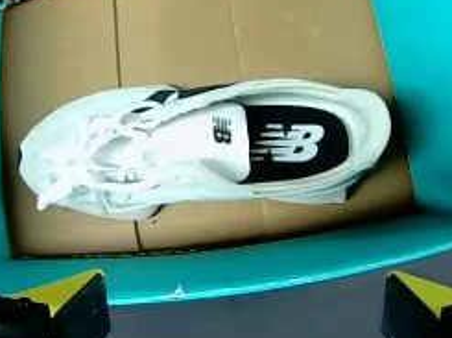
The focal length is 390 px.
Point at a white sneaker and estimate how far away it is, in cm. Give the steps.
Position in the image: (118, 152)
Edges: (200, 89), (209, 200)
Apparent size = √((209 − 200)² + (200 − 89)²) = 111 px
Physical size ≈ 7.3 cm
Distance from the camera = focal length × physical size / apparent size = 390 × 7.3 / 111 = 25.6 cm
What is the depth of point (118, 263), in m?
0.284
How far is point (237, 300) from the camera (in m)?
0.325
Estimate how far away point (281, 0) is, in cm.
36.1
